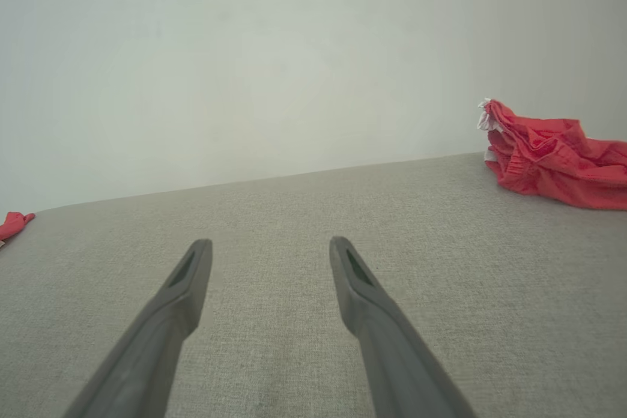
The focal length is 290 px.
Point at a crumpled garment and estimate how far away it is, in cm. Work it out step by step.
Location: (563, 158)
Endpoints: (560, 202), (580, 125)
Size in pixels = √((580 − 560)² + (202 − 125)²) = 80 px
Real size ≈ 6.5 cm
Distance = focal length × real size / size in pixels = 290 × 6.5 / 80 = 23.6 cm
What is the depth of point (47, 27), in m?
0.547
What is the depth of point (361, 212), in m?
0.308
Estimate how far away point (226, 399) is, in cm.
17.4
